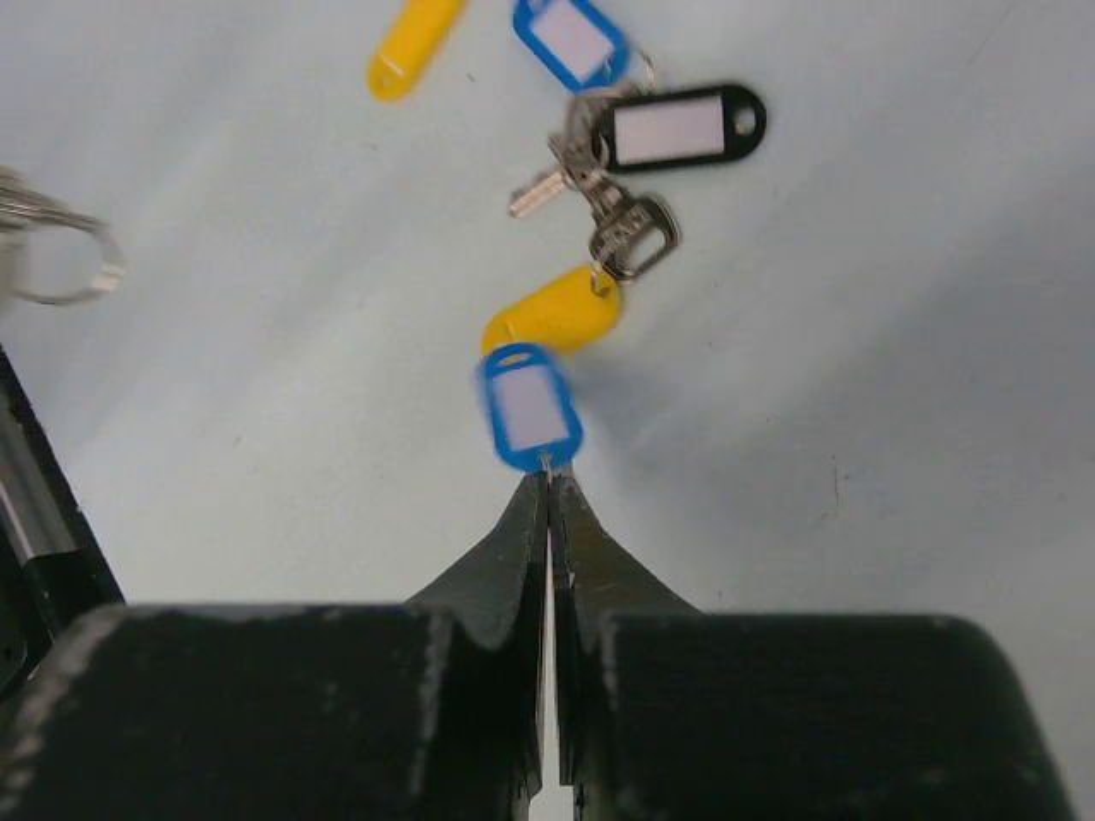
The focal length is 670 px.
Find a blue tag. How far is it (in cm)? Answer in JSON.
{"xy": [531, 407], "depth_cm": 17.8}
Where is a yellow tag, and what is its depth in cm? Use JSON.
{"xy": [551, 315], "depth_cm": 20.3}
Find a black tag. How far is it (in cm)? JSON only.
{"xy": [678, 127], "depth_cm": 18.8}
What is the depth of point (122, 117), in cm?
29.9
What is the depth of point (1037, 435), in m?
0.157
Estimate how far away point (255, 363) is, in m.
0.260
